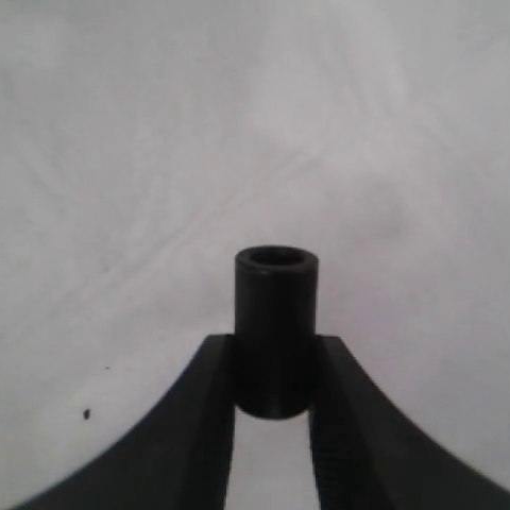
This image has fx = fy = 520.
* **longest extent of the black sleeve:** 3.9 centimeters
* **the black sleeve_width:** 1.7 centimeters
